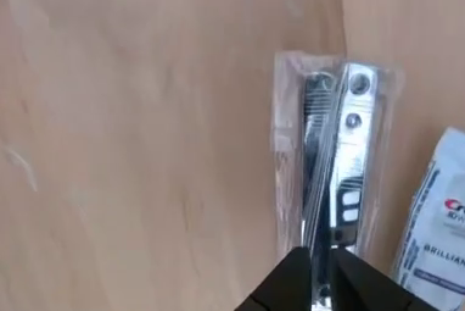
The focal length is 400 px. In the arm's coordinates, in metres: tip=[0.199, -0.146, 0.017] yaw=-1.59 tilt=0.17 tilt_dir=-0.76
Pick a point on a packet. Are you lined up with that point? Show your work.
Packet: pixel (334, 160)
Where the gripper would land: (308, 244)
Gap right in the picture ≈ 0.007 m
Gap up in the picture ≈ 0.027 m
Picture right, in the arm's axes = (cos(yaw), sin(yaw)) = (cos(-1.59), sin(-1.59)) = (-0.019, -1.000)
Picture up, in the arm's axes = (-sin(yaw), cos(yaw)) = (1.000, -0.019)
Move = gap right × picture right + gap up × picture up = 0.007 × (-0.019, -1.000) + 0.027 × (1.000, -0.019) = (0.027, -0.008) m
New position = tip + move = (0.199, -0.146) + (0.027, -0.008) = (0.226, -0.154) m
Length of the move = √(0.027² + (-0.008)²) = 0.028 m
Lined up (within 0.02 m)? 0.028 ≥ 0.02, so no
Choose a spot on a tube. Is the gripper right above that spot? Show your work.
Tube: pixel (461, 221)
Where the gripper would land: (308, 244)
Gap right in the picture ≈ 0.050 m
Gap up in the picture ≈ 0.007 m
Picture right, in the arm's axes = (cos(yaw), sin(yaw)) = (cos(-1.59), sin(-1.59)) = (-0.019, -1.000)
Picture up, in the arm's axes = (-sin(yaw), cos(yaw)) = (1.000, -0.019)
Move = gap right × picture right + gap up × picture up = 0.050 × (-0.019, -1.000) + 0.007 × (1.000, -0.019) = (0.006, -0.050) m
New position = tip + move = (0.199, -0.146) + (0.006, -0.050) = (0.205, -0.196) m
Length of the move = √(0.006² + (-0.050)²) = 0.050 m
Lined up (within 0.02 m)? 0.050 ≥ 0.02, so no
